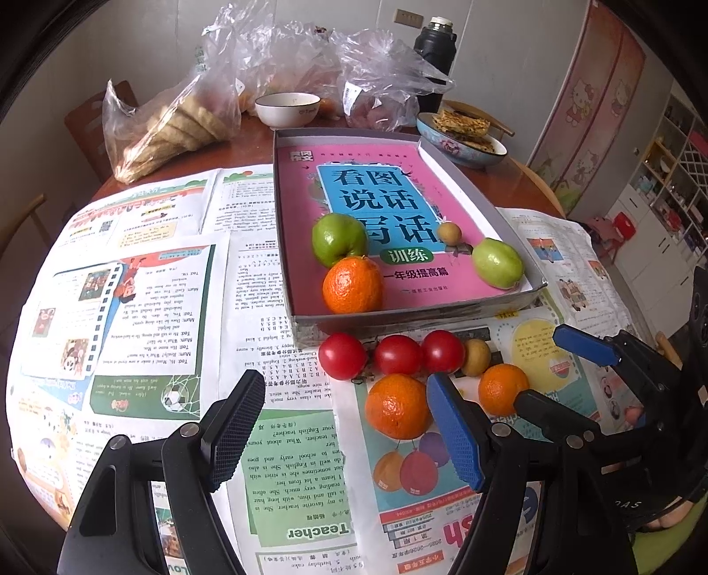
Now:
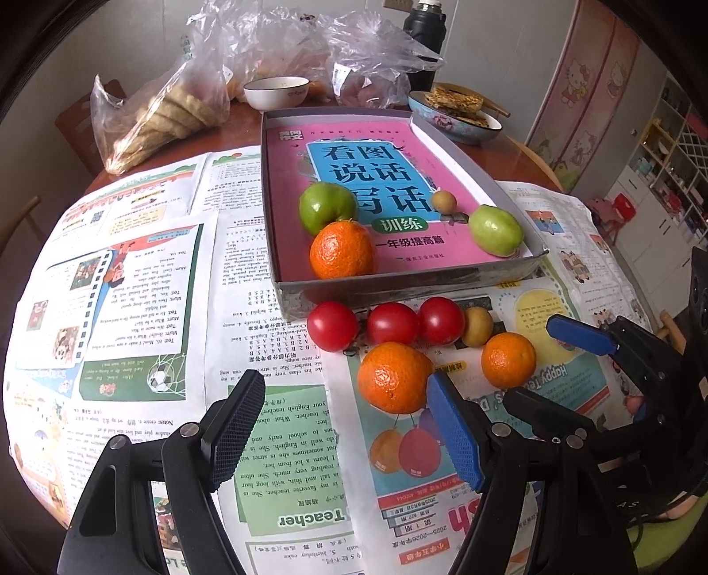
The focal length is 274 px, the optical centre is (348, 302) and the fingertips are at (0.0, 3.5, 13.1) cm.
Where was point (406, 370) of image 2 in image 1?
[410, 401]
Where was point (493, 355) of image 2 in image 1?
[489, 385]
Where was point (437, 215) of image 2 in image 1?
[443, 246]
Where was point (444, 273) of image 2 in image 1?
[447, 308]
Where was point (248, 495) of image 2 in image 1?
[260, 510]
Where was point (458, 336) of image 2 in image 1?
[458, 367]
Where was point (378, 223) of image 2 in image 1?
[386, 254]
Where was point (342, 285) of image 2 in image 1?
[353, 320]
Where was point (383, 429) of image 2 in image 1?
[386, 452]
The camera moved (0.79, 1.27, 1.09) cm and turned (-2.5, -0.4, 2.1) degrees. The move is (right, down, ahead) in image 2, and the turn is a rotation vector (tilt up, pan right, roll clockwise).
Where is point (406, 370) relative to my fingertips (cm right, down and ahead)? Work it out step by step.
Same point in image 1: (410, 401)
Lens distortion: too large to triangulate
Estimated depth ≈ 12.3 cm
Right of the camera = (x − centre x) × depth ÷ focal length = (406 − 348) × 12.3 ÷ 274 = 2.6 cm
Down from the camera = (y − centre y) × depth ÷ focal length = (370 − 302) × 12.3 ÷ 274 = 3.1 cm
Offset = (right, down, depth) − fingertips = (2.6, 3.1, 12.3) − (0.0, 3.5, 13.1) = (2.6, -0.4, -0.8) cm
Between the fingers? maybe
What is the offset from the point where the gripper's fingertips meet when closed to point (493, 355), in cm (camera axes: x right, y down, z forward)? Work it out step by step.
Same point in image 1: (489, 385)
Lens distortion: too large to triangulate
Estimated depth ≈ 15.3 cm
Right of the camera ≈ 9.1 cm
Down from the camera ≈ 3.3 cm
Offset = (right, down, depth) − fingertips = (9.1, 3.3, 15.3) − (0.0, 3.5, 13.1) = (9.1, -0.2, 2.2) cm
Between the fingers? no
